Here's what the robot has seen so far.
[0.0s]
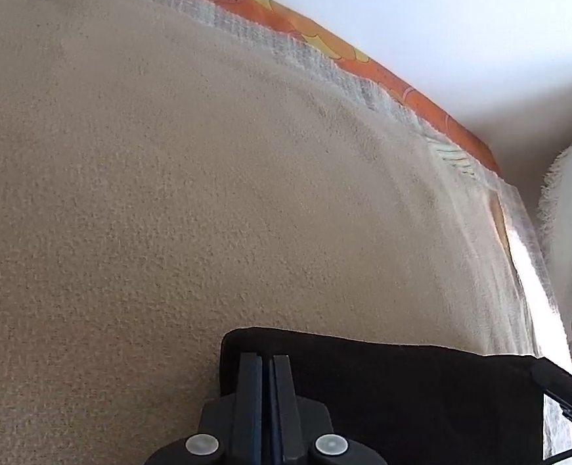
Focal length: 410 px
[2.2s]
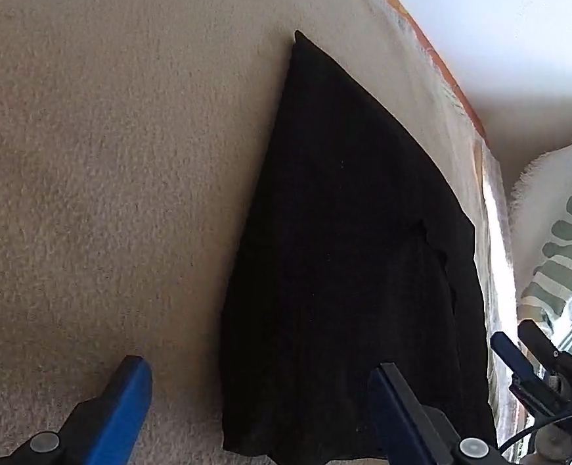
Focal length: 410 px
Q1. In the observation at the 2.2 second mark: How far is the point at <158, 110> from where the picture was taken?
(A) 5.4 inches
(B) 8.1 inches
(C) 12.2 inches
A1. A

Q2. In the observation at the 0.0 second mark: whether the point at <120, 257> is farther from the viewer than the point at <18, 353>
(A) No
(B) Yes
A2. B

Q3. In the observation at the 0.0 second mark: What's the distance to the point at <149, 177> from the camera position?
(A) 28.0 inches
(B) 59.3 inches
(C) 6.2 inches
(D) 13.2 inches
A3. C

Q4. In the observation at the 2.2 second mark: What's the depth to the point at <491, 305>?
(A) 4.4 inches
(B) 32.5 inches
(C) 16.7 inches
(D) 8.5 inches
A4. C

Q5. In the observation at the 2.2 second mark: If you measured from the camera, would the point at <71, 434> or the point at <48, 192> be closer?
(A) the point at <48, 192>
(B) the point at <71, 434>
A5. B

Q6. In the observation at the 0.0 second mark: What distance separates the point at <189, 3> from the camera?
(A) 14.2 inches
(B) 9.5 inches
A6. B

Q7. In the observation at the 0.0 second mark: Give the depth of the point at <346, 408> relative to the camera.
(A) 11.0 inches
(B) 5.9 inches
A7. B

